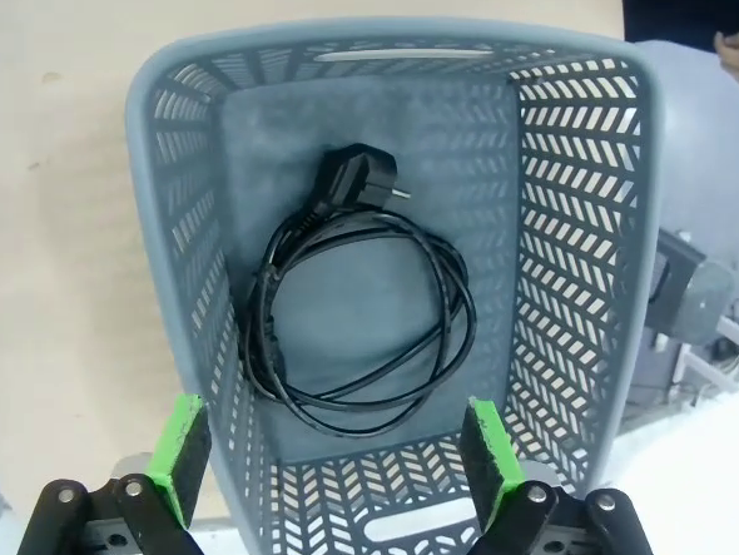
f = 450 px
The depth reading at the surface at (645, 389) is 165.8 centimeters.
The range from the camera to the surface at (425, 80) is 26.2 centimeters.
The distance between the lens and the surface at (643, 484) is 129.0 centimeters.
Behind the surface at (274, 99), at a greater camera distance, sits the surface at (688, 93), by 101.5 centimeters.
